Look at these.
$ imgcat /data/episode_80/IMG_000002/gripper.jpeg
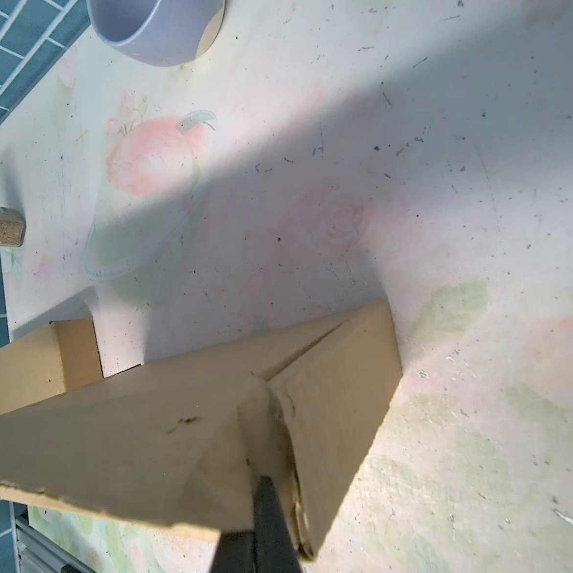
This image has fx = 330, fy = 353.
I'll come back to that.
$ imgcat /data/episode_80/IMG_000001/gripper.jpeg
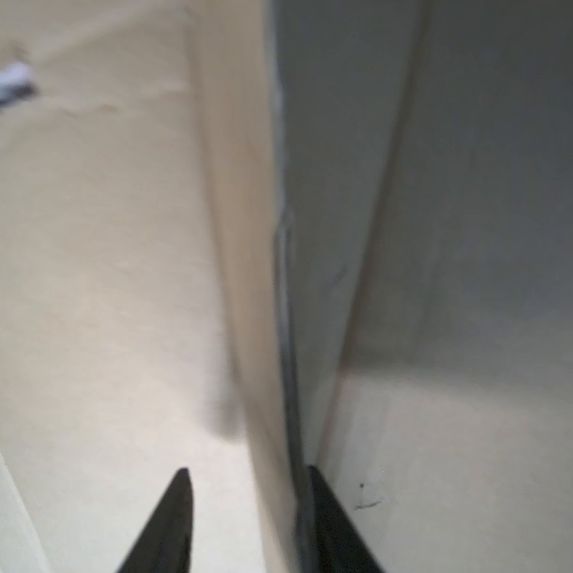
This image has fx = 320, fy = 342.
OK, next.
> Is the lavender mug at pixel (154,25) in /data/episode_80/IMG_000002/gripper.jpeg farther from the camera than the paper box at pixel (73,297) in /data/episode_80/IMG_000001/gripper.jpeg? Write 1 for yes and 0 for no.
1
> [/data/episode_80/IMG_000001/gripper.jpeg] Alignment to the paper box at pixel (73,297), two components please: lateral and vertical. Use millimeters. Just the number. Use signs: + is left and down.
+65, -30
